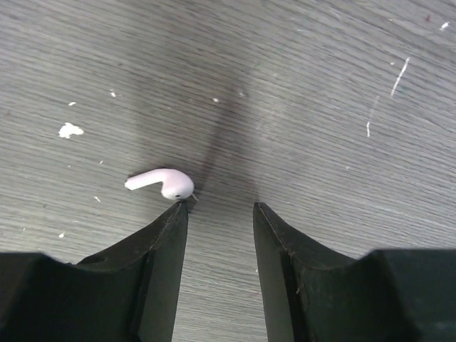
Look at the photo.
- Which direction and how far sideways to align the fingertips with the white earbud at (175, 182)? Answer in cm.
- Left: 2.2 centimeters.
